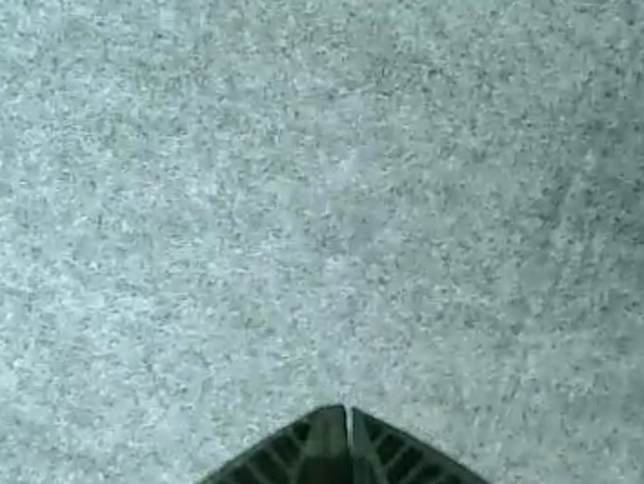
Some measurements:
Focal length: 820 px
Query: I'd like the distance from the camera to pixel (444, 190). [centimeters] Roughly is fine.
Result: 26 cm
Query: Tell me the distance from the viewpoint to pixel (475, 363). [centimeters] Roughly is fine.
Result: 26 cm
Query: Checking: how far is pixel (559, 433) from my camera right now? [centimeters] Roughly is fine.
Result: 25 cm
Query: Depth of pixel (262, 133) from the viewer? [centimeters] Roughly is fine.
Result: 27 cm
